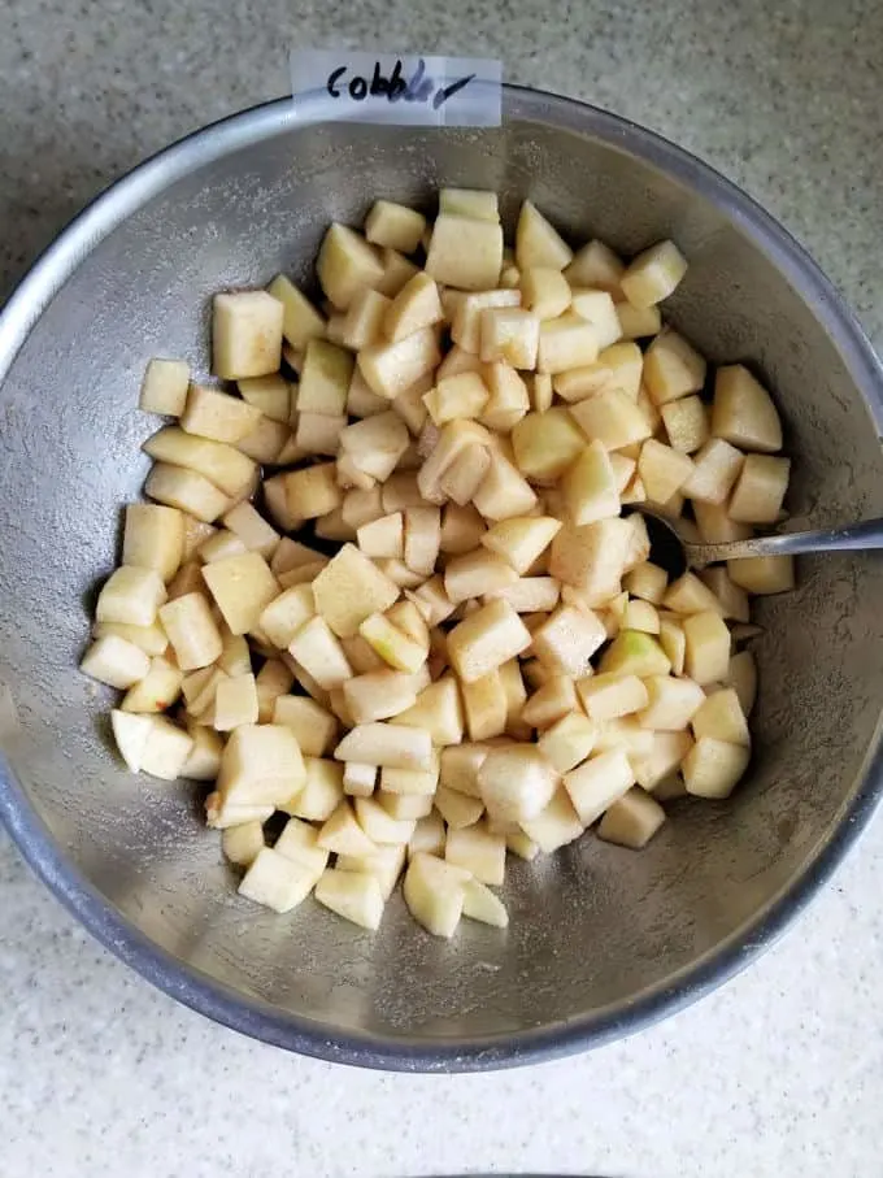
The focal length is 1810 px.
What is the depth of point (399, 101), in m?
0.55
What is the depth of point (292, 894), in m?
0.57
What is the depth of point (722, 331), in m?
0.59
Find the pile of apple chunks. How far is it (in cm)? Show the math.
Position in the image: (440, 564)
Opposite edges: (259, 902), (612, 252)
Apparent span = √((612 − 259)² + (902 − 252)²) = 740 px
Actual span ≈ 23.8 cm
Depth = focal length × actual span ÷ apparent span = 1810 × 23.8 ÷ 740 = 58.2 cm
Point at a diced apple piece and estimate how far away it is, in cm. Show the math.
Position in the image: (199, 463)
Opposite edges: (143, 446), (252, 481)
Apparent span = √((252 − 143)² + (481 − 446)²) = 114 px
Actual span ≈ 3.7 cm
Depth = focal length × actual span ÷ apparent span = 1810 × 3.7 ÷ 114 = 58.7 cm
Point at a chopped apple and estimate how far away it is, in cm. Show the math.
Position in the image: (744, 412)
Opposite edges: (721, 368), (768, 452)
Apparent span = √((768 − 721)² + (452 − 368)²) = 96 px
Actual span ≈ 3.1 cm
Depth = focal length × actual span ÷ apparent span = 1810 × 3.1 ÷ 96 = 58.4 cm
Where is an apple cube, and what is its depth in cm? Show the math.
Position in the image: (261, 766)
Opposite edges: (218, 792), (296, 743)
Apparent span = √((296 − 218)² + (792 − 743)²) = 92 px
Actual span ≈ 2.9 cm
Depth = focal length × actual span ÷ apparent span = 1810 × 2.9 ÷ 92 = 57.1 cm
